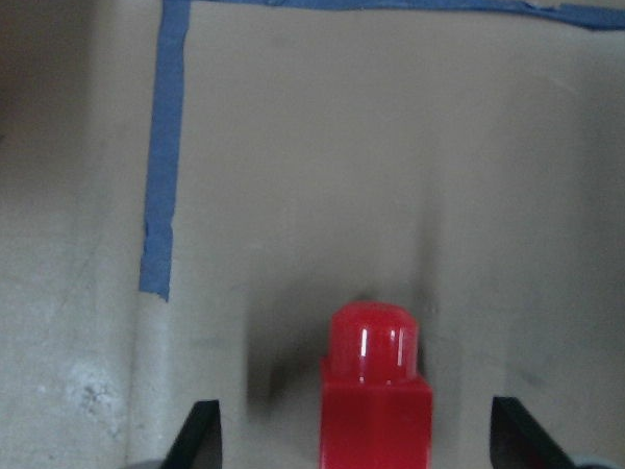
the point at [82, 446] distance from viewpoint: 16.4 cm
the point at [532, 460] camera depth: 11.7 cm
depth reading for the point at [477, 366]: 16.7 cm
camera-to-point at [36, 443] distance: 16.4 cm
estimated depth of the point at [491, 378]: 16.7 cm
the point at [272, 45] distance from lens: 16.6 cm
